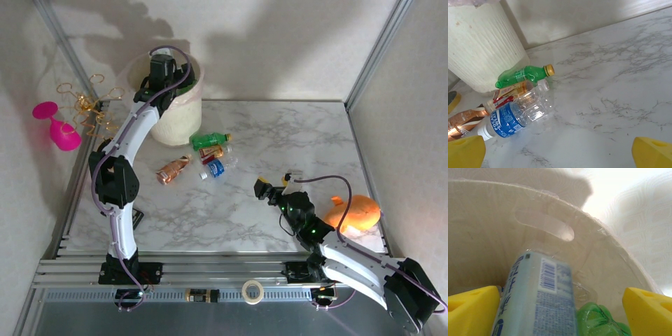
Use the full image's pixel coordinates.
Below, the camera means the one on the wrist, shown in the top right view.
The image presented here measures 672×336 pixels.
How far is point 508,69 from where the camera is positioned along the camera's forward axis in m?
0.45

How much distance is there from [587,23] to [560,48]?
13.1cm

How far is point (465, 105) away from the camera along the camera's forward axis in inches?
20.03

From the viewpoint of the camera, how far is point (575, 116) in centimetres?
29.0

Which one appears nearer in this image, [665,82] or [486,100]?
[665,82]

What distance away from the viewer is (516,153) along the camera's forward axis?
0.916 ft

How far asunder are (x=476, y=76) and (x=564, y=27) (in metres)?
0.35

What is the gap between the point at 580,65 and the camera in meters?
0.41

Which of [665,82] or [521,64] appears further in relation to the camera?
[521,64]

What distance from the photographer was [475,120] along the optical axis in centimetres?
37.4

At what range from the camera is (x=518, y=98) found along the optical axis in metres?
0.30

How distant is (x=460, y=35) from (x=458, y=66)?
0.09 m

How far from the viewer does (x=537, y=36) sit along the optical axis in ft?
2.02

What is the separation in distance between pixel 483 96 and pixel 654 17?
1.904 feet

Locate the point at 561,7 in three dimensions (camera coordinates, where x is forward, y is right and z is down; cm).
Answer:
(51.7, 0.6, -26.4)

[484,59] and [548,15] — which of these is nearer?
[484,59]

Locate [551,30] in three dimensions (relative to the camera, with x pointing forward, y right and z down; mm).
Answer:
(586, -32, -208)

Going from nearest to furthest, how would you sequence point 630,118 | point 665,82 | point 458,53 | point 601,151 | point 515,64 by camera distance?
point 601,151 < point 630,118 < point 665,82 < point 458,53 < point 515,64

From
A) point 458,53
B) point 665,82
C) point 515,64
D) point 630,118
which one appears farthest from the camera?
point 515,64

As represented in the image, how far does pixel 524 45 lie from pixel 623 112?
529 millimetres

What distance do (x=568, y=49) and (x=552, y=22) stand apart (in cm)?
14.2

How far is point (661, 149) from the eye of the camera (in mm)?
72

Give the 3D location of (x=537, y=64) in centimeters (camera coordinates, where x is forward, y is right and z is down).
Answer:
(51.4, -7.6, -6.8)
